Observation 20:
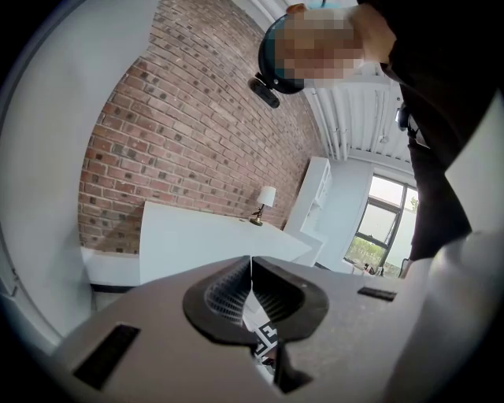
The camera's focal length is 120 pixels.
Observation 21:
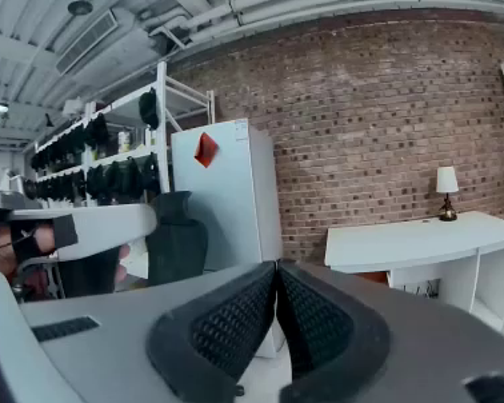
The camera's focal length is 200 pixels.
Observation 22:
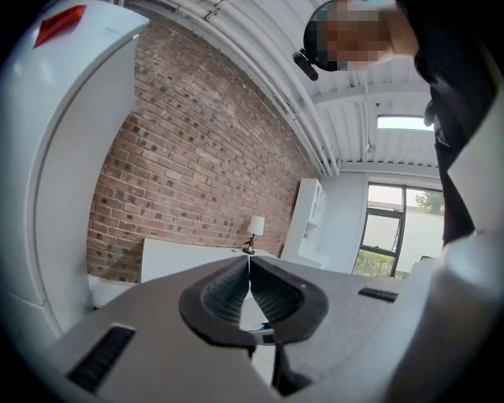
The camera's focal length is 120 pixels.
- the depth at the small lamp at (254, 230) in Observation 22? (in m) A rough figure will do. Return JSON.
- {"estimate_m": 1.15}
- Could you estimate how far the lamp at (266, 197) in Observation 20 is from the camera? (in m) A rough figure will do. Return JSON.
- {"estimate_m": 1.08}
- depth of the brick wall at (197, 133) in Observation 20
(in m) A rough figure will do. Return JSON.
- {"estimate_m": 0.63}
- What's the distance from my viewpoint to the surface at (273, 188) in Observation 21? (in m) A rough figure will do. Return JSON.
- {"estimate_m": 1.46}
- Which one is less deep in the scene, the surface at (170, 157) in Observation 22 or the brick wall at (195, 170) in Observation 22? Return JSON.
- {"estimate": "surface at (170, 157) in Observation 22"}
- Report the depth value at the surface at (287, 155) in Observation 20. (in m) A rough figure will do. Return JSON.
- {"estimate_m": 1.34}
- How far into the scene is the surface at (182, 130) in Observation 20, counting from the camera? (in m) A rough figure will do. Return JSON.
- {"estimate_m": 0.57}
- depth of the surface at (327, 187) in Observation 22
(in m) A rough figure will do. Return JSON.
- {"estimate_m": 2.68}
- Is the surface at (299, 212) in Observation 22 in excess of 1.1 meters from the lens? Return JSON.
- {"estimate": true}
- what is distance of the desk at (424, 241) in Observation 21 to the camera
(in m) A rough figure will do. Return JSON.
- {"estimate_m": 0.90}
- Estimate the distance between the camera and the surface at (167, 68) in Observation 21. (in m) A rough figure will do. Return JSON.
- {"estimate_m": 1.83}
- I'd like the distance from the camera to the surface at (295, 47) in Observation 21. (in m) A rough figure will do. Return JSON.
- {"estimate_m": 1.33}
